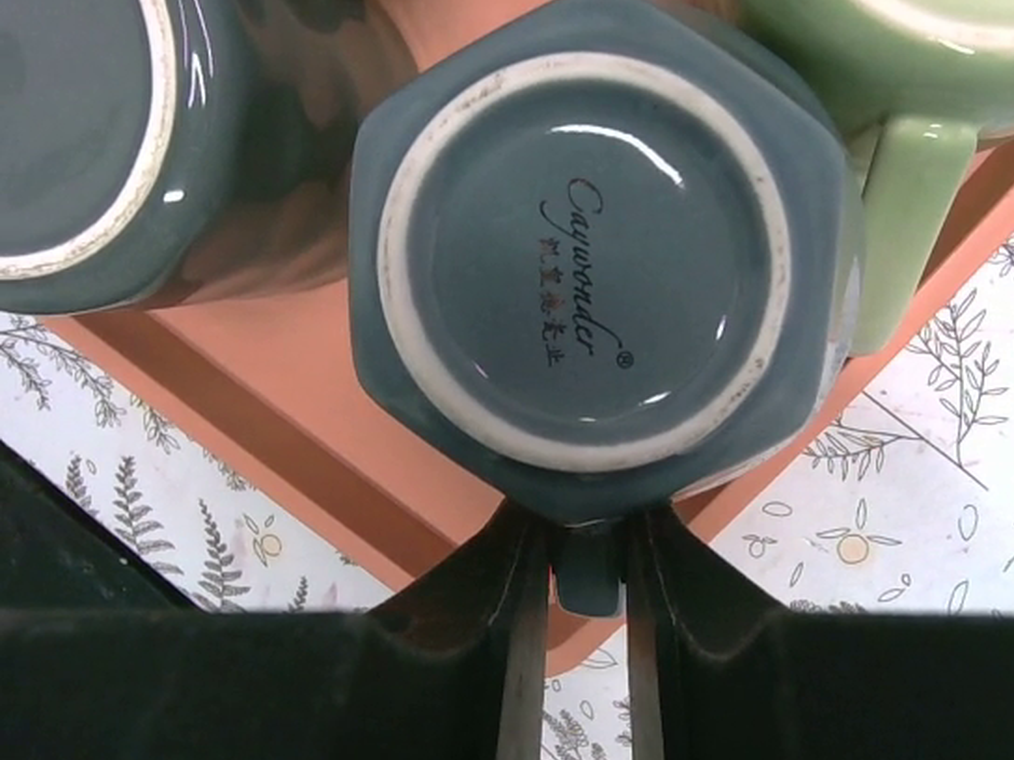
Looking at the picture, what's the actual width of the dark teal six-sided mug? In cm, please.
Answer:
6.3 centimetres
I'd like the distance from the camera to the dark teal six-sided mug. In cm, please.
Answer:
8.3 centimetres
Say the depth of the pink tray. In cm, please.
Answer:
21.6 centimetres
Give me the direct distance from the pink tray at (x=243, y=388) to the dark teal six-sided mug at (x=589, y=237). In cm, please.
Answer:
17.0 centimetres
